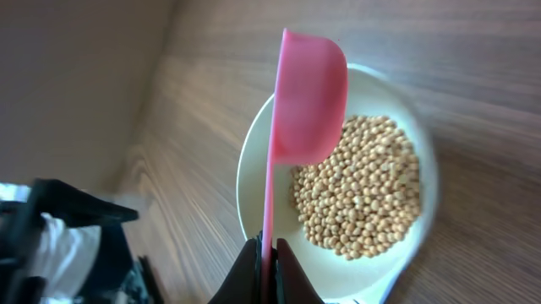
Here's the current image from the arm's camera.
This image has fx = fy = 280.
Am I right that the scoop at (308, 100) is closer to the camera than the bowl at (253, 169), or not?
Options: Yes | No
Yes
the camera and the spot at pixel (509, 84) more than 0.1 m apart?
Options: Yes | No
Yes
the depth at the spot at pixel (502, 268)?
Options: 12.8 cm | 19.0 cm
19.0 cm
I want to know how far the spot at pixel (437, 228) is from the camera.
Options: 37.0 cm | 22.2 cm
22.2 cm
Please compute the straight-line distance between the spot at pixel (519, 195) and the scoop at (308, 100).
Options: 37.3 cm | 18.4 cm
18.4 cm
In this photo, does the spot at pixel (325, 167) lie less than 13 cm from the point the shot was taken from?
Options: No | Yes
No
